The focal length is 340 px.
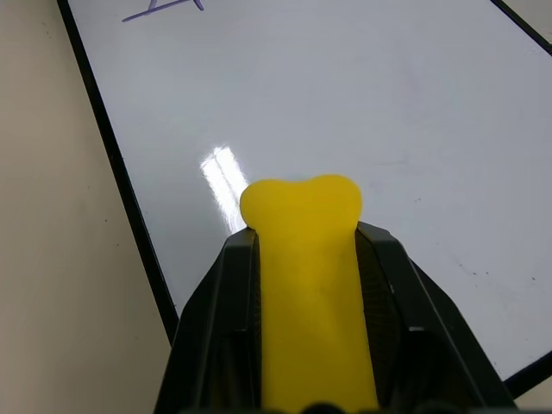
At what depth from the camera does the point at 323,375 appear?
0.257 ft

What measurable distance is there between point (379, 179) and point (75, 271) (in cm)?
12.0

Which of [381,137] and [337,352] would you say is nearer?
[337,352]

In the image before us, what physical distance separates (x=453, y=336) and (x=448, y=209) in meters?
0.085

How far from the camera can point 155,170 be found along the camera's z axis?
13.6 centimetres

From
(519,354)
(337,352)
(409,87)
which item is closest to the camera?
(337,352)

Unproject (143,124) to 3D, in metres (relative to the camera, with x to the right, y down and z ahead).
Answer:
(-0.054, -0.035, 0.144)

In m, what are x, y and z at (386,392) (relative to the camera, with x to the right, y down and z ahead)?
(0.023, 0.037, 0.066)

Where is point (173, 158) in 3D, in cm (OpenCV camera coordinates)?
(-4.0, -2.0, 13.9)

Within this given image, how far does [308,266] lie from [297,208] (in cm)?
1.7

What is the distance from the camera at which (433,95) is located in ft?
0.516

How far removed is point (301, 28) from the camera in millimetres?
170

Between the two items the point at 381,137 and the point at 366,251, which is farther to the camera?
the point at 381,137

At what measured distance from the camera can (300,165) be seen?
0.141 metres

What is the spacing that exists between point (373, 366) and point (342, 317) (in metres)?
0.013

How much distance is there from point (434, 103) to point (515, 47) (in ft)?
0.200

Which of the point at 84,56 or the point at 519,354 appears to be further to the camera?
the point at 84,56

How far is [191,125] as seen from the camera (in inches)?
5.71

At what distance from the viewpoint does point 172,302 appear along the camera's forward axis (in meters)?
0.119

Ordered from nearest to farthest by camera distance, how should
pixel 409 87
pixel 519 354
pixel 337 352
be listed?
pixel 337 352, pixel 519 354, pixel 409 87

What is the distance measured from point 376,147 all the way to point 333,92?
33 millimetres

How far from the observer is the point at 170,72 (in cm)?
15.6

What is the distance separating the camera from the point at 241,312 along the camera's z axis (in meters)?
0.062
